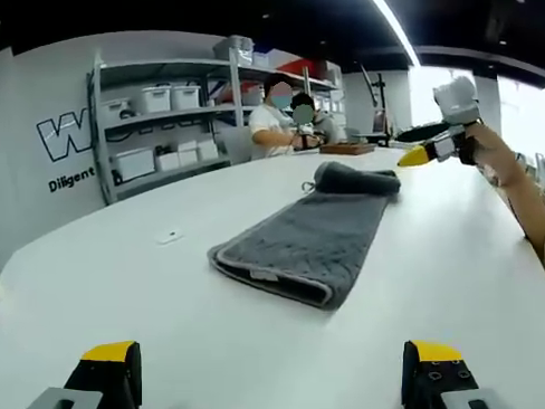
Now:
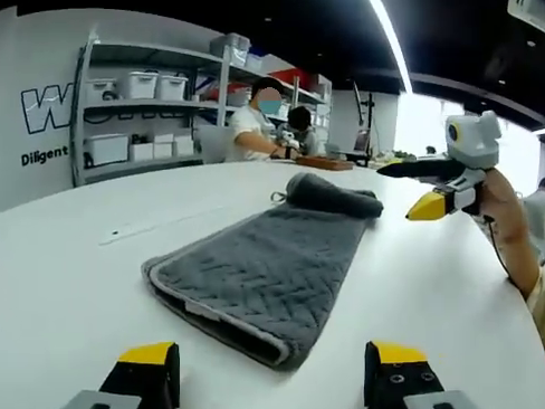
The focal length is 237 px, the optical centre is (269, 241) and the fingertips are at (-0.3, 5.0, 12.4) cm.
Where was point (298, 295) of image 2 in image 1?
[334, 257]
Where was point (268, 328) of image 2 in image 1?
[315, 278]
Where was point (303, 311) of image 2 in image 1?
[339, 267]
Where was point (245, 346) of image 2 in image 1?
[298, 295]
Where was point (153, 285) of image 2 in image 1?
[222, 264]
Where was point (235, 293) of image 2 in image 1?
[286, 261]
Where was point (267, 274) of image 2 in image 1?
[308, 246]
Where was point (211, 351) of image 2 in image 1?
[273, 303]
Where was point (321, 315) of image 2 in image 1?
[353, 269]
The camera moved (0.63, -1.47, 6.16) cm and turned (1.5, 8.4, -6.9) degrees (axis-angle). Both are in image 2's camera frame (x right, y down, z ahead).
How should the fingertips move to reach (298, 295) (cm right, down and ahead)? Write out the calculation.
In image 1: (334, 257)
Lens distortion: small
Without the rotation = (334, 257) rotated by (-1.5, -8.4, 6.9) degrees = (295, 268)
Parallax in y = 268 - 295 = -27 px
Pixels from centre = 268 - 241 = 27 px
Depth = (focal length · move down - pixels from centre · move ahead) / parallax = (237 · (-1.47) - 27 · 6.16) / (-27) = (-348.39 - 166.32) / (-27) = -514.71 / (-27) = 19.1 cm
Right of the camera ≈ 2.4 cm
Down from the camera ≈ 4.5 cm
From the fingertips = (right, down, depth) - fingertips = (2.4, 4.5, 19.1) - (-0.3, 5.0, 12.4) = (2.7, -0.5, 6.7) cm
Between the fingers? no
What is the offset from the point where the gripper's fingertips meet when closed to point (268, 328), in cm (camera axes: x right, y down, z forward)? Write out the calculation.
In image 1: (315, 278)
Lens distortion: small
Without the rotation = (315, 278) rotated by (-1.5, -8.4, 6.9) degrees = (275, 287)
Parallax in y = 287 - 328 = -41 px
Pixels from centre = 287 - 241 = 46 px
Depth = (focal length · move down - pixels from centre · move ahead) / parallax = (237 · (-1.47) - 46 · 6.16) / (-41) = (-348.39 - 283.36) / (-41) = -631.75 / (-41) = 15.4 cm
Right of the camera ≈ 0.0 cm
Down from the camera ≈ 6.0 cm
From the fingertips = (right, down, depth) - fingertips = (0.0, 6.0, 15.4) - (-0.3, 5.0, 12.4) = (0.3, 1.0, 3.0) cm
Between the fingers? no
